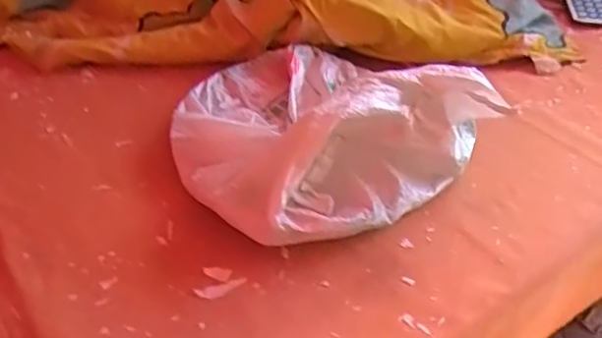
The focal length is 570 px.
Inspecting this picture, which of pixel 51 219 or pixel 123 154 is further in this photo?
pixel 123 154

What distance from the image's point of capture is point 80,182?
2.558 feet

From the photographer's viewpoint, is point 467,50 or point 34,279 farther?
point 467,50

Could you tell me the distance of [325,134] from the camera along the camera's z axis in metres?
0.66

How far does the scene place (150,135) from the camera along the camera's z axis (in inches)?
35.34

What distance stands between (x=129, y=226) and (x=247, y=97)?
301 mm

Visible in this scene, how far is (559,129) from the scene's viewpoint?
0.92 m

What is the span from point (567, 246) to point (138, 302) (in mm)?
530

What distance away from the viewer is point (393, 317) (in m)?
0.64

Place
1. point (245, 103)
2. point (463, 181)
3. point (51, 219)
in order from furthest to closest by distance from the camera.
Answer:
point (245, 103)
point (463, 181)
point (51, 219)

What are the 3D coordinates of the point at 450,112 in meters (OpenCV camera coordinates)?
(0.205, -0.078, 0.790)

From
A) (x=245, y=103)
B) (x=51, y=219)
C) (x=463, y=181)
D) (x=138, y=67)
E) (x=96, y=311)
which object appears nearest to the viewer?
(x=96, y=311)

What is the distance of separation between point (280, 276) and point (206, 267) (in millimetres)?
90

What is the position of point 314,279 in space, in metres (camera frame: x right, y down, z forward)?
(0.015, 0.129, 0.669)

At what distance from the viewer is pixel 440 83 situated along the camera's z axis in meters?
0.73

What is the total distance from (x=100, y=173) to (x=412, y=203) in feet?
1.41

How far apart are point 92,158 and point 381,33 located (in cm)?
52.1

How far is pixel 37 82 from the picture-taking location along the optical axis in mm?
950

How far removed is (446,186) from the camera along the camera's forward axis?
78.5 cm

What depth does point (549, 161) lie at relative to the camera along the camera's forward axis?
0.84m

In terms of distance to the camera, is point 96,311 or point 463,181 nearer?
point 96,311

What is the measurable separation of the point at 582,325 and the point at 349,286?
1.17m

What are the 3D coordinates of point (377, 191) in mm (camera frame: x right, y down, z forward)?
(97, 28, 732)
